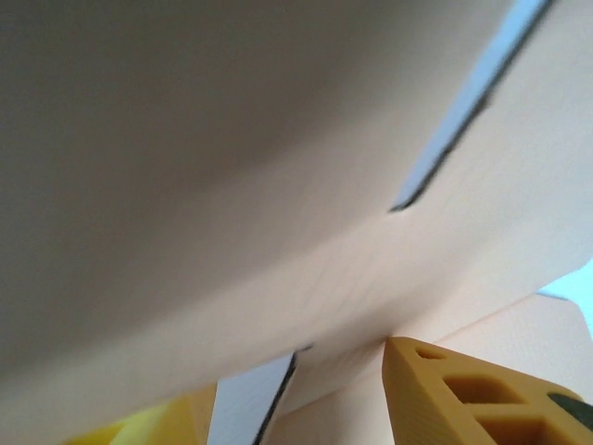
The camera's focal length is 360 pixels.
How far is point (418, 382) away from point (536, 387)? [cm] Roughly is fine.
Approx. 2 cm
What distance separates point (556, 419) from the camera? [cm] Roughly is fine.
Approx. 6 cm
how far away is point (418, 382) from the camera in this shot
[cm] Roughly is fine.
Approx. 7 cm
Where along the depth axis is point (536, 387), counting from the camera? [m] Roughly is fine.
Approx. 0.06 m
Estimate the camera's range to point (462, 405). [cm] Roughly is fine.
Approx. 6 cm
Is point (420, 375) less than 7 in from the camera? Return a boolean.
True
